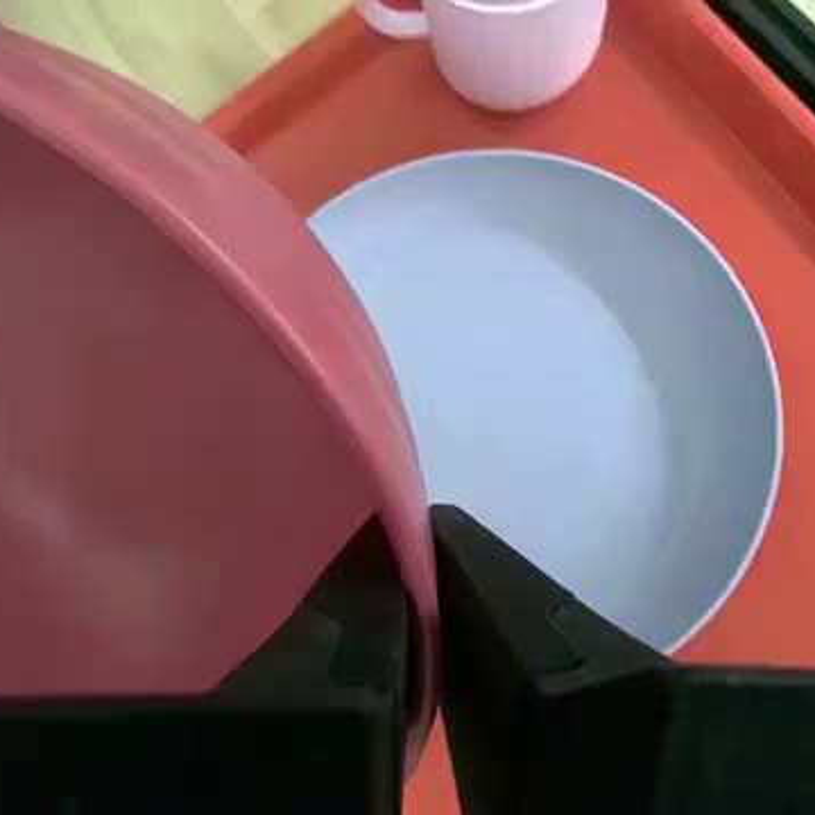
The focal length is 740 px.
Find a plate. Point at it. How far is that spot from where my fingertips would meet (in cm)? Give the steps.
Where the fingertips would meet: pixel (413, 533), depth: about 10.9 cm
Plate: pixel (562, 313), depth: about 35.9 cm
Ahead = object depth - fingertip depth = 35.9 - 10.9 = 25.0 cm
Right of the fingertips: about 9.7 cm
Down from the fingertips: about -6.4 cm
Distance = sqrt(ahead^2 + right^2 + down^2) = sqrt(25.0^2 + 9.7^2 + (-6.4)^2) = 27.6 cm
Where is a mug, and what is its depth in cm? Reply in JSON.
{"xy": [517, 46], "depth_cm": 33.8}
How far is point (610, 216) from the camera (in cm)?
34.0
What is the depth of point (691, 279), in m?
0.323
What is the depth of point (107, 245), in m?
0.121
